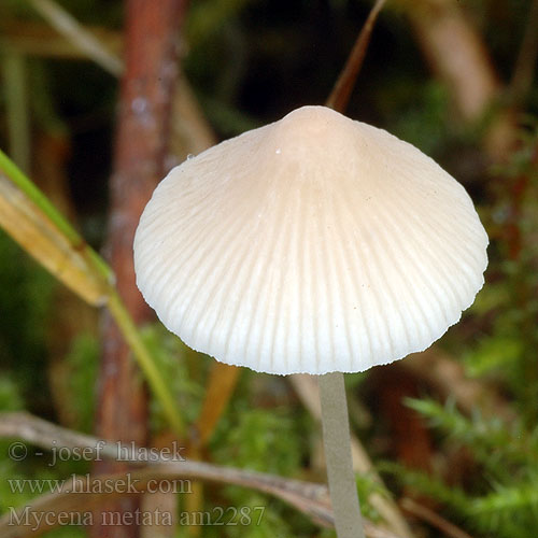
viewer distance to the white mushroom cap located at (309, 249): 2.1in
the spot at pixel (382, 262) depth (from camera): 2.1in
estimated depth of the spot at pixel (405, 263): 2.1in
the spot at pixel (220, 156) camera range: 2.3in
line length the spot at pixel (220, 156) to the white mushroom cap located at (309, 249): 0.4in
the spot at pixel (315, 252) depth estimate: 2.1in
